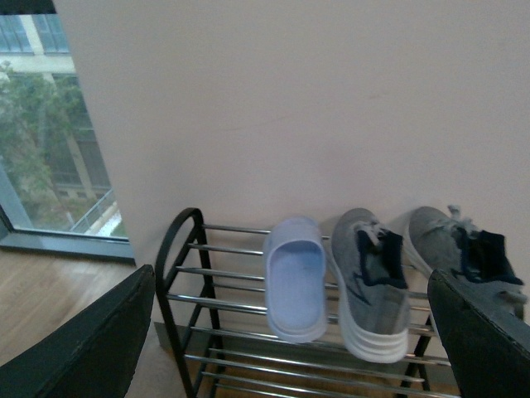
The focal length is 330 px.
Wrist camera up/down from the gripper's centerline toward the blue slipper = Down
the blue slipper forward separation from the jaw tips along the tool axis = 29 cm
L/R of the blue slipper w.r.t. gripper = Right
